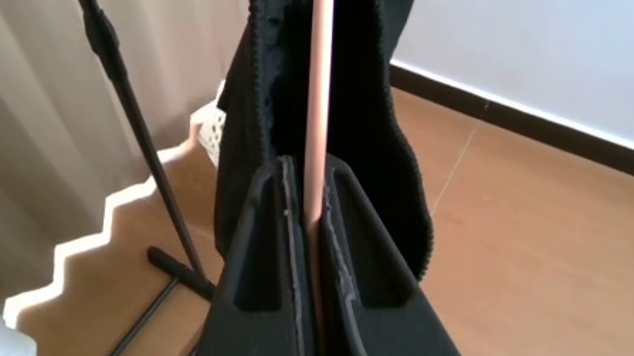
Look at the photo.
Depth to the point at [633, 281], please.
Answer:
123.8 cm.
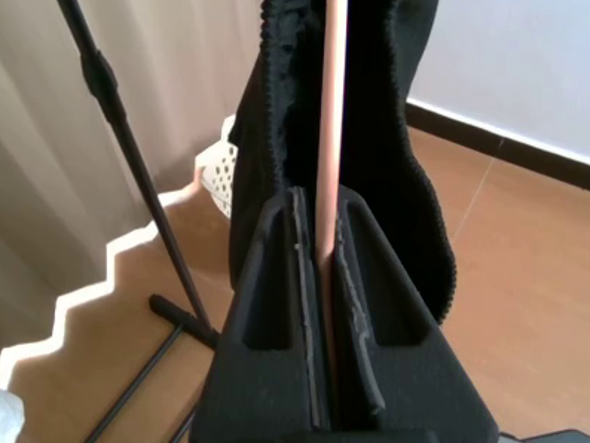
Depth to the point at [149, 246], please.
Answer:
140.5 cm.
